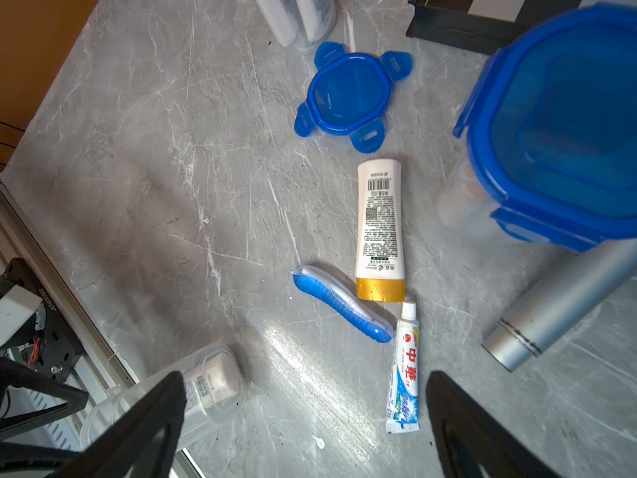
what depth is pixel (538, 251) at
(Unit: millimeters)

230 mm

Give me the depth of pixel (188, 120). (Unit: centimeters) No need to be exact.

34 cm

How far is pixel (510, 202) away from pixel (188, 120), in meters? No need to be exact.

0.36 m

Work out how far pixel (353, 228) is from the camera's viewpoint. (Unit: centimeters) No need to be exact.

27 cm

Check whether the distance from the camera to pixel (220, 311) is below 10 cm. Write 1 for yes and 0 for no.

0

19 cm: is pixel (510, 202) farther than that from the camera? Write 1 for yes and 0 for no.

0

